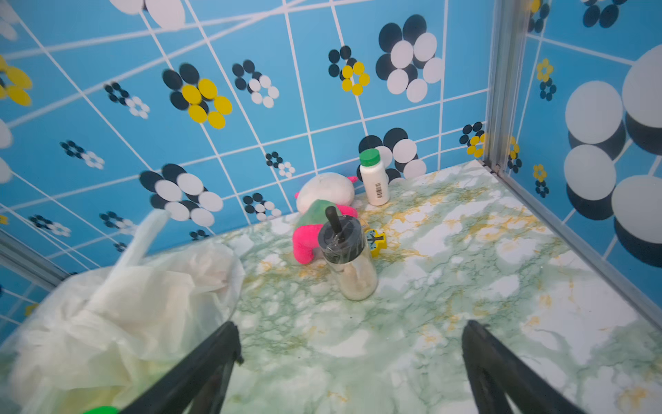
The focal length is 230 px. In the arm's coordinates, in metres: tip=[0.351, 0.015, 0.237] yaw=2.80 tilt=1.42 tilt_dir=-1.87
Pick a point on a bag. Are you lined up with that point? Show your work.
Bag: at (118, 324)
Where the gripper would land, going straight down: below the image
Gap right in the image ≈ -0.342 m
Gap up in the image ≈ 0.112 m
Image right, in the arm's axes = (cos(yaw), sin(yaw)) = (cos(2.80), sin(2.80)) = (-0.942, 0.335)
Image up, in the arm's axes = (-sin(yaw), cos(yaw)) = (-0.335, -0.942)
Move = gap right × image right + gap up × image up = -0.342 × (-0.942, 0.335) + 0.112 × (-0.335, -0.942) = (0.285, -0.220) m
Target = tip + move = (0.351, 0.015) + (0.285, -0.220) = (0.636, -0.205) m
Distance to move = √(0.285² + (-0.220)²) = 0.360 m
Lined up (within 0.02 m)? 0.360 ≥ 0.02, so no
